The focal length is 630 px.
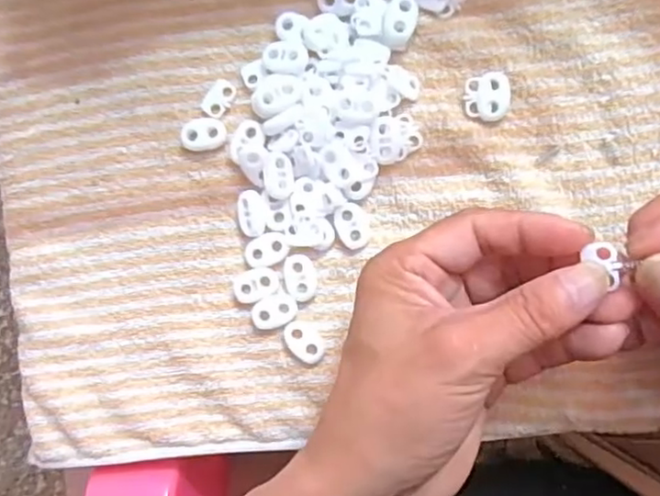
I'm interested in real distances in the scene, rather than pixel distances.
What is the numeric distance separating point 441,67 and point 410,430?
175 millimetres

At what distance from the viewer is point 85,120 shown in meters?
0.319

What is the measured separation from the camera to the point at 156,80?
1.028 feet

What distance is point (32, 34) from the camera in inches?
12.32

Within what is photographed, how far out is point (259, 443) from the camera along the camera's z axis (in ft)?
1.012

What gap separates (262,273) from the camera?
30.4cm

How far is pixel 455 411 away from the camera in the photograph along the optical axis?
0.215 meters

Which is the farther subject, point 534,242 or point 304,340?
point 304,340

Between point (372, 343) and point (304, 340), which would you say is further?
point (304, 340)

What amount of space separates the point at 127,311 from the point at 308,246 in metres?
0.099

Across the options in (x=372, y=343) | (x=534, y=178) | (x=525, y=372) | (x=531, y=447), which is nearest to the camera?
(x=372, y=343)

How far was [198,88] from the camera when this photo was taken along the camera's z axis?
31.3cm

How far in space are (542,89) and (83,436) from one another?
28.1 cm

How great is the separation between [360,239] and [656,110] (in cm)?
14.9

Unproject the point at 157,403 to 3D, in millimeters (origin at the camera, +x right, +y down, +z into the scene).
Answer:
(-87, 79, 312)

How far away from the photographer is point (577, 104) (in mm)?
297

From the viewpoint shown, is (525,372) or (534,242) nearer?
(534,242)

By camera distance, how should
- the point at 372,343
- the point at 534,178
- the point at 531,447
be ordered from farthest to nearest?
the point at 531,447
the point at 534,178
the point at 372,343

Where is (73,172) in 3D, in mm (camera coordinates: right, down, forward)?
(-131, -38, 317)

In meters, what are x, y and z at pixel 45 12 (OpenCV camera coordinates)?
(-0.142, -0.117, 0.312)

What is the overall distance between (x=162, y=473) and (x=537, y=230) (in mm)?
220

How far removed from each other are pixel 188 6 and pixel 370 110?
108 millimetres

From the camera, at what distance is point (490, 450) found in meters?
0.374
